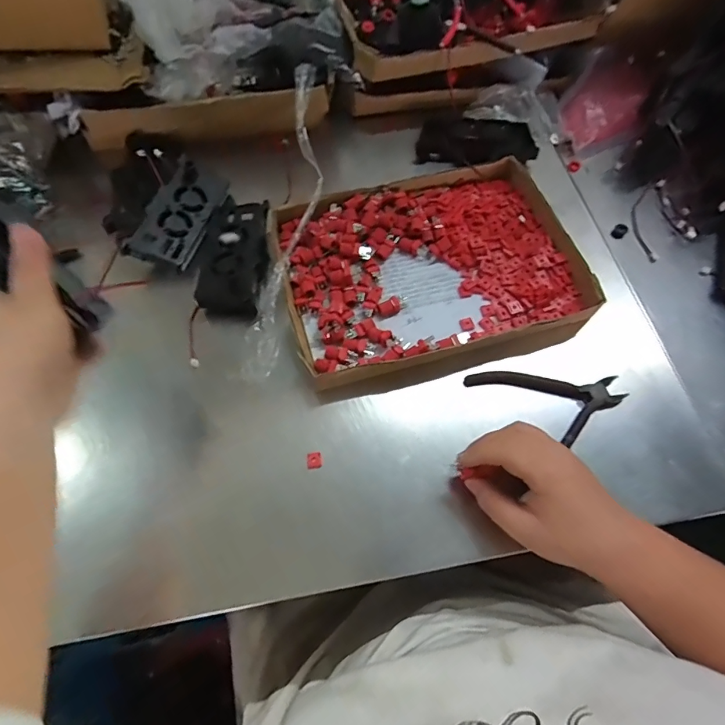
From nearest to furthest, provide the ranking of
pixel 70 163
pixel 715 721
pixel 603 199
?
pixel 715 721
pixel 603 199
pixel 70 163

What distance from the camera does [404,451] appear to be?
24.10 inches

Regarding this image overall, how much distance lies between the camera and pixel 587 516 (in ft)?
1.108

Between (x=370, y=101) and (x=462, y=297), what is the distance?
32.3 centimetres

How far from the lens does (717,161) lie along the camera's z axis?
0.563 meters

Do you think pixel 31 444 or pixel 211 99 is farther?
pixel 211 99

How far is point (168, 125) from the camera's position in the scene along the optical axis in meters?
0.591

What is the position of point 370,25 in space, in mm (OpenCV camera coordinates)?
(10, -443, 601)

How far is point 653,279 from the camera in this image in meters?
0.523

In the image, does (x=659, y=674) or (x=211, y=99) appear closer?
(x=659, y=674)

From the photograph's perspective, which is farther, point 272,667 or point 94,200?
point 94,200

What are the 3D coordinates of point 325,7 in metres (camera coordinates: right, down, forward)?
(-0.050, -0.471, 0.607)

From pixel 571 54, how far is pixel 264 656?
893 millimetres

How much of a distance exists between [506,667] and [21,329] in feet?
1.324

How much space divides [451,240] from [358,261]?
0.109 metres

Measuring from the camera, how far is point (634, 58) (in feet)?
2.221

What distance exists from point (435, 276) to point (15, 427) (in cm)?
40.3

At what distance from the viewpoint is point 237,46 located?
21.34 inches

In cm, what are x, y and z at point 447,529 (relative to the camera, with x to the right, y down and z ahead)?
(10.8, 21.3, 58.4)

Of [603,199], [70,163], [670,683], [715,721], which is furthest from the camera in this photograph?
[70,163]

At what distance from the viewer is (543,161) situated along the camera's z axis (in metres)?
0.598

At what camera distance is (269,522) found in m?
0.600

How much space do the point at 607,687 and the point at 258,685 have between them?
356 millimetres
